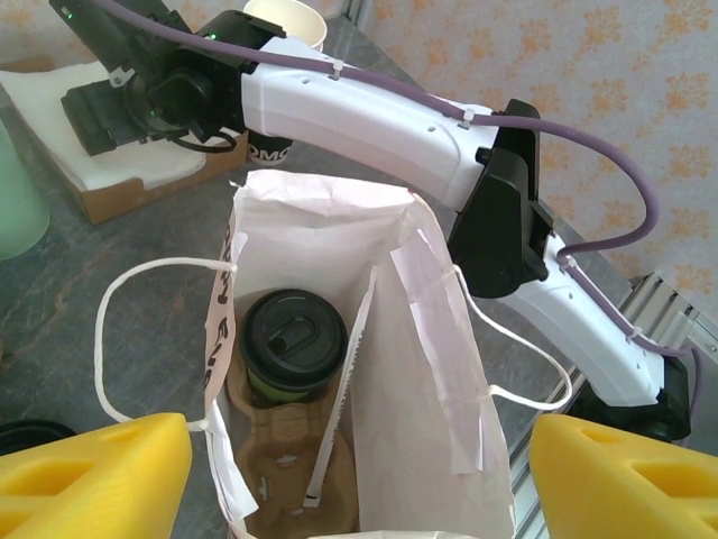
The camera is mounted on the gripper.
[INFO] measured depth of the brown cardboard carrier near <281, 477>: 41.6 centimeters
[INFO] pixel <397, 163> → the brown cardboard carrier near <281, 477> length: 30.7 centimeters
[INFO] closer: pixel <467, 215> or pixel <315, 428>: pixel <467, 215>
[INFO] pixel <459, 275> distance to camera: 26.6 centimeters
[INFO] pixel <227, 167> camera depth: 57.5 centimeters
